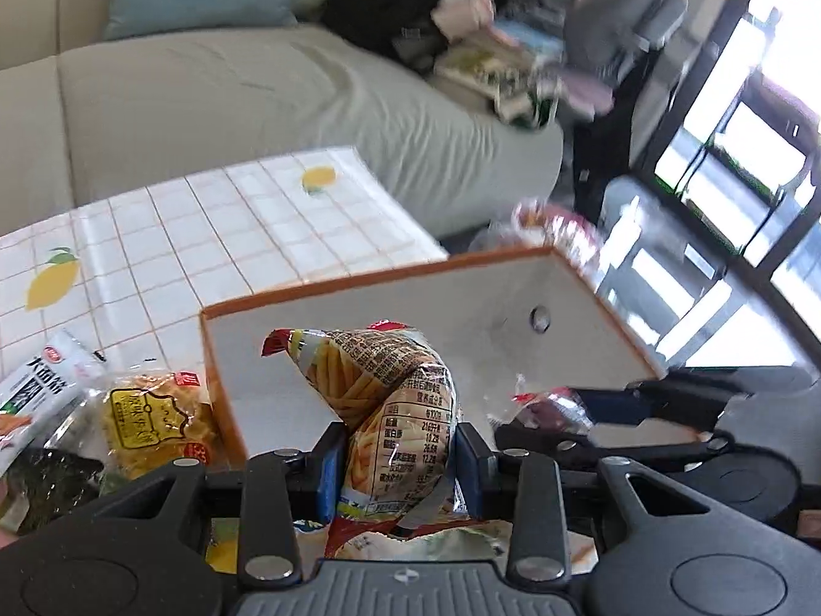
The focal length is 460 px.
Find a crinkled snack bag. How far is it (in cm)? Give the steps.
Location: (380, 376)
Edge pixels: (348, 330), (400, 526)
Size in the image = sqrt((400 - 348)^2 + (526 - 330)^2) = 203 px
True size ≈ 6.0 cm
Depth = focal length * true size / size in the image = 460 * 6.0 / 203 = 13.6 cm
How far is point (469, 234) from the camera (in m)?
0.994
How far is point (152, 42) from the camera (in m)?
0.698
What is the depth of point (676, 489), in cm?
7.7
